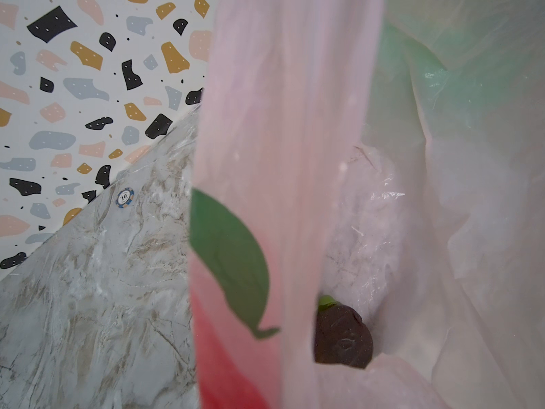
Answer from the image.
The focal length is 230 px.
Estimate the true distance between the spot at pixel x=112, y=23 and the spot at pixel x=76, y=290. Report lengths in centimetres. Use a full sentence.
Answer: The distance of the spot at pixel x=112, y=23 from the spot at pixel x=76, y=290 is about 40.9 centimetres.
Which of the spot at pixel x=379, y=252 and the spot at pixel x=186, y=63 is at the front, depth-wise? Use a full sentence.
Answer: Between the spot at pixel x=379, y=252 and the spot at pixel x=186, y=63, the lens is nearest to the spot at pixel x=379, y=252.
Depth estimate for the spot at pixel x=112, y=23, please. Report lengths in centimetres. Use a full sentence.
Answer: The range from the camera to the spot at pixel x=112, y=23 is 37.3 centimetres.
